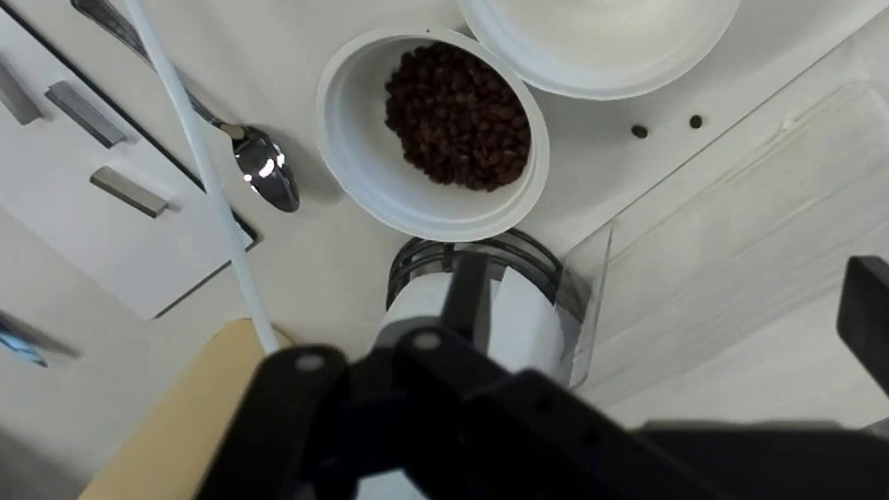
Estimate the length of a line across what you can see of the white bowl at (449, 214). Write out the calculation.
Real size ≈ 15.2 cm
Opposite edges: (317, 134), (547, 134)
Apparent size = 547 - 317 = 230 px
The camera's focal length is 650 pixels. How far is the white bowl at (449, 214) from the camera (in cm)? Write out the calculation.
Depth = focal length × real size / apparent size = 650 × 15.2 / 230 = 43.0 cm
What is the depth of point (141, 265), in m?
0.63
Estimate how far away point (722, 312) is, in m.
0.35
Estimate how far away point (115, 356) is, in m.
0.75
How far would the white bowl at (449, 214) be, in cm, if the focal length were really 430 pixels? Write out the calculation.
Depth = focal length × real size / apparent size = 430 × 15.2 / 230 = 28.4 cm
